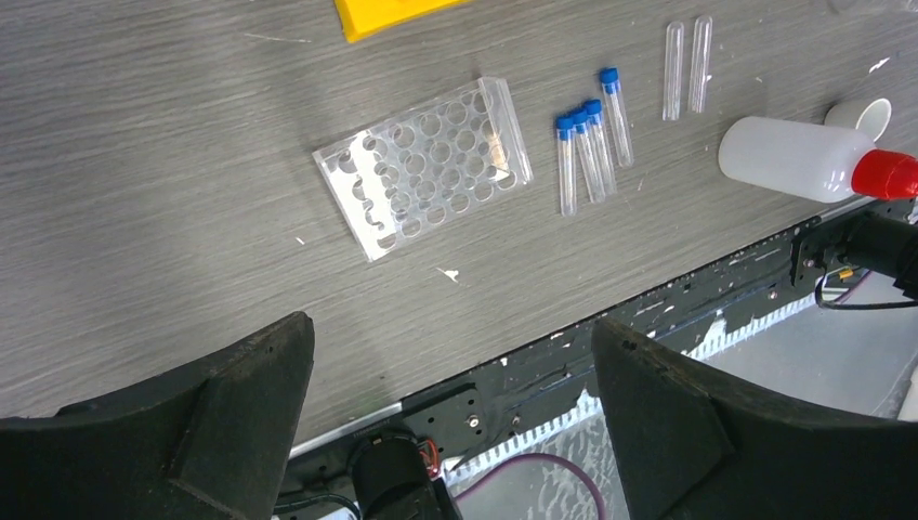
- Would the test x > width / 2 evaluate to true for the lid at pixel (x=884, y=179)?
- yes
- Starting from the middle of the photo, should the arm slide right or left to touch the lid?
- right
